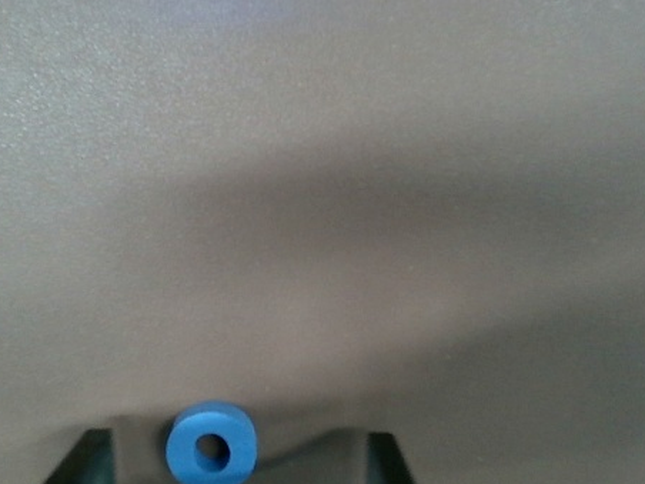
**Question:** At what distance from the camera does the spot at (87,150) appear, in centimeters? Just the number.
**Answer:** 14.1

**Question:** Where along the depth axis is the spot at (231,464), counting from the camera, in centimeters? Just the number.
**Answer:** 15.0

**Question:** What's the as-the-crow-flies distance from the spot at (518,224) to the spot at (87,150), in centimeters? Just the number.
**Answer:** 11.7

